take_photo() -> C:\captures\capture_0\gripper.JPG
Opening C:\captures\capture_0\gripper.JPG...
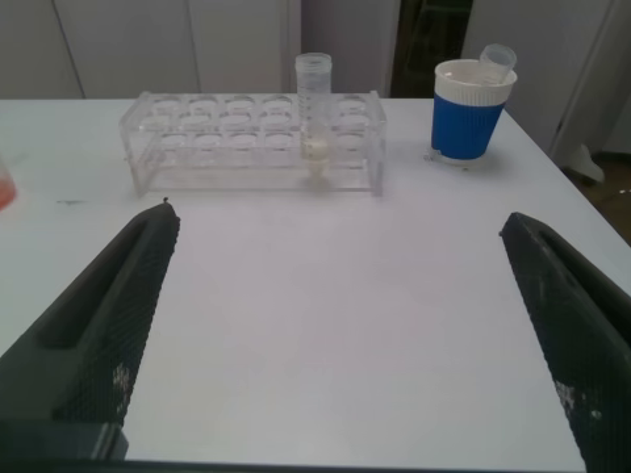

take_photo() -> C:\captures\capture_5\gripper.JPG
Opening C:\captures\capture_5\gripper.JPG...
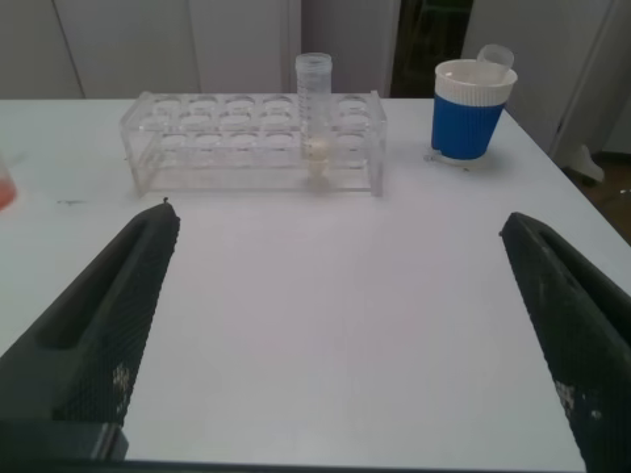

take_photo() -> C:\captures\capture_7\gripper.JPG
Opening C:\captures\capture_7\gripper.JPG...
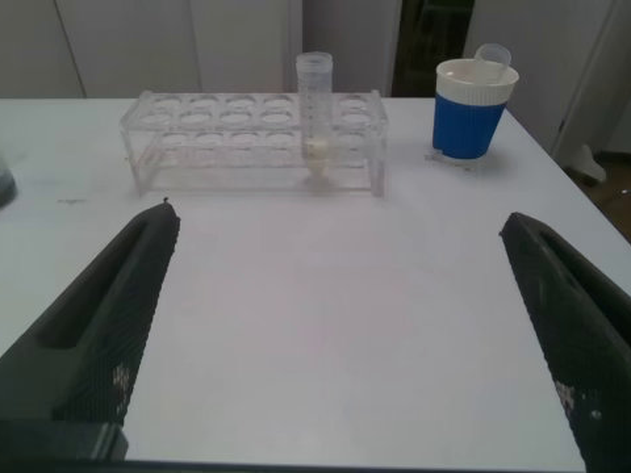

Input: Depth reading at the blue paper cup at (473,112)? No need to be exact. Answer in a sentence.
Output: The distance from the camera to the blue paper cup at (473,112) is 42 cm.
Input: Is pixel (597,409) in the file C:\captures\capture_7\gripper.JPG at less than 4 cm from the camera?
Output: No
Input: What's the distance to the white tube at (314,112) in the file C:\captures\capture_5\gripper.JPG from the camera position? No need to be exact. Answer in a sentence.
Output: From the lens, the white tube at (314,112) in the file C:\captures\capture_5\gripper.JPG is about 38 cm away.
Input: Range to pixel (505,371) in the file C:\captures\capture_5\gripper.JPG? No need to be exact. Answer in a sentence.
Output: The camera sees pixel (505,371) in the file C:\captures\capture_5\gripper.JPG at a depth of 26 cm.
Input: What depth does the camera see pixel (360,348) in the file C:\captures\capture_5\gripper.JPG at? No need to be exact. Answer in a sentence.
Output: Pixel (360,348) in the file C:\captures\capture_5\gripper.JPG has a depth from the camera of 28 cm.
